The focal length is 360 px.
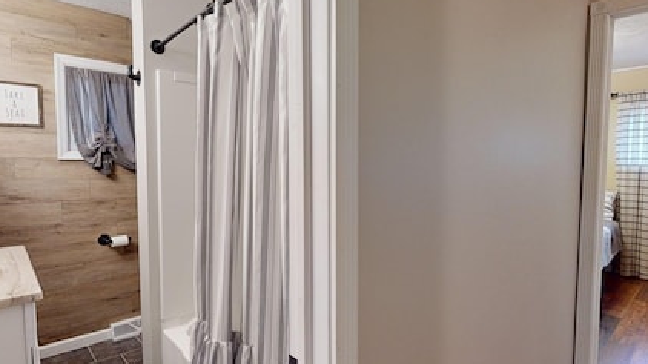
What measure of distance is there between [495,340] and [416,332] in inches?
17.9

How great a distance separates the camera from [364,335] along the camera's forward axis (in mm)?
733

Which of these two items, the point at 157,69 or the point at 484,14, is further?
the point at 157,69

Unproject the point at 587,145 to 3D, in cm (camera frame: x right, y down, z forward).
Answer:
(123, -17, 173)

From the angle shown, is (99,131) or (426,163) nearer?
(426,163)

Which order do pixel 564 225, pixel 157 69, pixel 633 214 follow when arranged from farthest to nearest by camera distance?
pixel 633 214
pixel 157 69
pixel 564 225

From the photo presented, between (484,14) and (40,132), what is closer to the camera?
(484,14)

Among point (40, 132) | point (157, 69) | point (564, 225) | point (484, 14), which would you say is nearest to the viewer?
point (484, 14)

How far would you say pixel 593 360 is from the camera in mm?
1850

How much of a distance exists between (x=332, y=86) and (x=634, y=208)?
5.00 m

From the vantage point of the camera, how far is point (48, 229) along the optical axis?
236 centimetres

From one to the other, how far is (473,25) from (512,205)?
58 centimetres

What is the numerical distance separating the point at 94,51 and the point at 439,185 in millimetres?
2719

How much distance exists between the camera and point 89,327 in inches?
99.6

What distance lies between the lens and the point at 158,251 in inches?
79.7

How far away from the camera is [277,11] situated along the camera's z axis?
116 cm

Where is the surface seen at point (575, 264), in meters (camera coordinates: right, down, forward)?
(1.20, 0.40, 1.76)

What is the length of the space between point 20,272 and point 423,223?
1.73m

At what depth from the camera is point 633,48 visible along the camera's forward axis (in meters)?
3.52

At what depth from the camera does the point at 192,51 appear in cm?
211

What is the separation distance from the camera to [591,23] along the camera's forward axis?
170cm

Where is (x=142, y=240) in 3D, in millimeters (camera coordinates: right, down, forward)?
(-1050, 335, 2034)

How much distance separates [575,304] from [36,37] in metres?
3.52
